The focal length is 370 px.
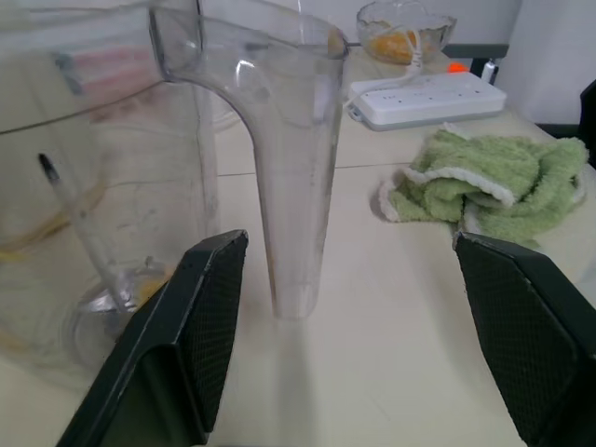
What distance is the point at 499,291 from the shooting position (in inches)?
3.02

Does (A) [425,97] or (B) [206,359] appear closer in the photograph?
(B) [206,359]

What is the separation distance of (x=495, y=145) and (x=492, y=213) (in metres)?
0.058

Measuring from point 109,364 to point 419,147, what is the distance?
0.376 metres

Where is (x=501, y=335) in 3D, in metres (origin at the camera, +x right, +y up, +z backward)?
(0.043, -0.023, -0.076)

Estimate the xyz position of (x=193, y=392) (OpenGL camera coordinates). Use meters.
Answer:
(-0.017, -0.028, -0.061)

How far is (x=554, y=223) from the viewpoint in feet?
0.887

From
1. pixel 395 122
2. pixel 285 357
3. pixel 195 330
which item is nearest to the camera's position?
pixel 195 330

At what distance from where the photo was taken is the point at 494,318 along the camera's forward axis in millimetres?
79

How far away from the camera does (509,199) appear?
25.8cm

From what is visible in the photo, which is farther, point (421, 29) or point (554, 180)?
point (421, 29)

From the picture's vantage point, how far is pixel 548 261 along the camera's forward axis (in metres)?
0.073

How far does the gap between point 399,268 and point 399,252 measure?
15 mm

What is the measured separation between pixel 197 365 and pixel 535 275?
0.064m

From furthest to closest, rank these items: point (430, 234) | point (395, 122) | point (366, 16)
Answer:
point (366, 16) → point (395, 122) → point (430, 234)

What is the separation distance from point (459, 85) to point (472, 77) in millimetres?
32

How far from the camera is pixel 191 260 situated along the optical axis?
0.239ft

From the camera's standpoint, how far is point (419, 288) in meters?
0.245

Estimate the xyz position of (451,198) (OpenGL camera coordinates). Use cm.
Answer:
(11.7, 1.9, -27.4)

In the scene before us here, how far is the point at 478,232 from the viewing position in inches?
10.52

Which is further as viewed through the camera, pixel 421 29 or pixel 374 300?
pixel 421 29

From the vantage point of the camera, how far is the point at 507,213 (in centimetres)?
26.7

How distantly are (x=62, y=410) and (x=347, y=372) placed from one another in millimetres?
145
